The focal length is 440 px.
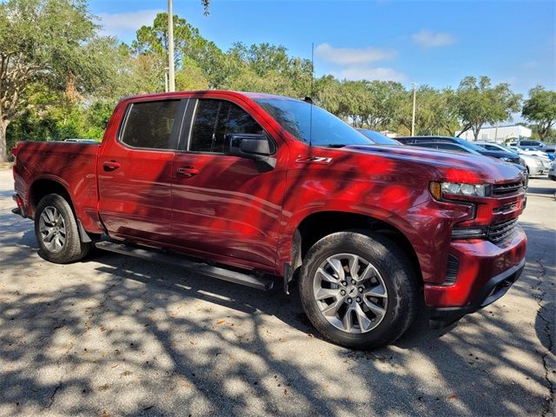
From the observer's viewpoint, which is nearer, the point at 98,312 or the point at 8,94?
the point at 98,312

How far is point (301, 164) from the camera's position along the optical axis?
3.29m

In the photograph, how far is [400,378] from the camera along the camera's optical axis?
288cm

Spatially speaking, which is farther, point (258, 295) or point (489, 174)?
point (258, 295)

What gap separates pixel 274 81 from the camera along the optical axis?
158 ft

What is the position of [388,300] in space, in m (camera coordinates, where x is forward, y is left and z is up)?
(3.02, -0.76, -0.63)

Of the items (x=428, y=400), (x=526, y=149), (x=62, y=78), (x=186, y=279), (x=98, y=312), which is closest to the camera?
(x=428, y=400)

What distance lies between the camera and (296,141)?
3.41m

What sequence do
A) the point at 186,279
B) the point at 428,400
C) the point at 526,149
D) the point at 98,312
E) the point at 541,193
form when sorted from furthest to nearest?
the point at 526,149 → the point at 541,193 → the point at 186,279 → the point at 98,312 → the point at 428,400

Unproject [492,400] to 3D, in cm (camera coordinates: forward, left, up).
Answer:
(263, -129, -116)

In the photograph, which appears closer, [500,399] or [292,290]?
[500,399]

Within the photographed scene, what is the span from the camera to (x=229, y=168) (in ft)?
11.8

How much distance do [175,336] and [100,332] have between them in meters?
0.60

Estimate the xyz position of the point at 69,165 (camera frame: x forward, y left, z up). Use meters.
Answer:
(4.77, 2.28, 0.47)

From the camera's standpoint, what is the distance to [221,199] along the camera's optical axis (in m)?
3.65

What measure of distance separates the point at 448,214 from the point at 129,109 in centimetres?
333

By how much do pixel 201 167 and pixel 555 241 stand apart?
226 inches

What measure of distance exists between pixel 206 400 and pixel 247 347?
2.23 ft

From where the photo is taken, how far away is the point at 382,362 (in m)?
3.07

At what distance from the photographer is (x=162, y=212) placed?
13.3ft

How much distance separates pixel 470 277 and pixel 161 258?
269 cm

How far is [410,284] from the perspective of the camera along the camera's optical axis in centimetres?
297

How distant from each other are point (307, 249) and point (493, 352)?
1.57 metres
